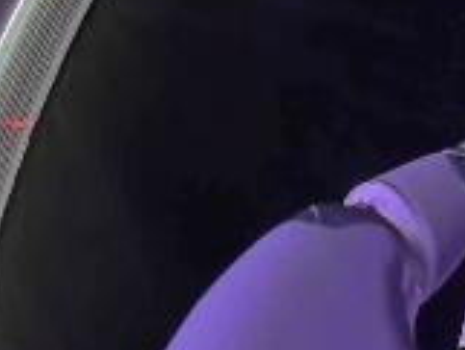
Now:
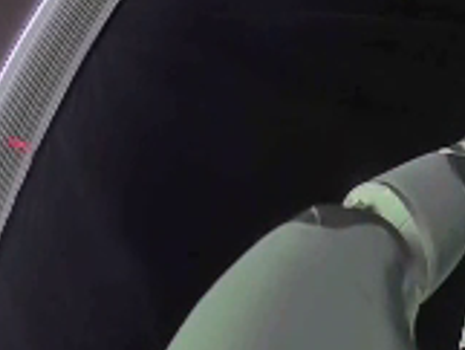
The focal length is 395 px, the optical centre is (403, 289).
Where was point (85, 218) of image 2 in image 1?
[87, 187]
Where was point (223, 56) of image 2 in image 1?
[219, 13]
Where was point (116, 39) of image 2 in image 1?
[110, 8]
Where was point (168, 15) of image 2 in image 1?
out of view
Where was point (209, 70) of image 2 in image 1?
[205, 28]
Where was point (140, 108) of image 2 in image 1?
[137, 73]
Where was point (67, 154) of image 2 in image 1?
[66, 127]
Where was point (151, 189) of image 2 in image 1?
[152, 150]
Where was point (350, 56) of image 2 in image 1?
[347, 2]
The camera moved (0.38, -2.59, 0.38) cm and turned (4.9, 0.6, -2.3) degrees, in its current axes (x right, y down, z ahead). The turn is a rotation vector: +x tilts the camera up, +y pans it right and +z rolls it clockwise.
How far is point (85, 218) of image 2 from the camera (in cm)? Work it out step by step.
Same point in image 1: (87, 187)
Lens distortion: too large to triangulate
Depth ≈ 78.6 cm
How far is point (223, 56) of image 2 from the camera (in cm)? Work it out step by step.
Same point in image 1: (219, 13)
Lens distortion: too large to triangulate
Depth ≈ 82.0 cm
